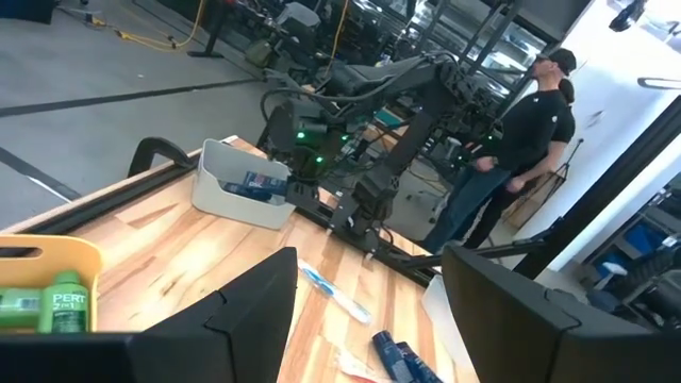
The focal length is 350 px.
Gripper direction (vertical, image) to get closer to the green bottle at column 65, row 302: down.
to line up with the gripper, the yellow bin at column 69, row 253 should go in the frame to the right.
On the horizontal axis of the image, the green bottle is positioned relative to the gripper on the left.
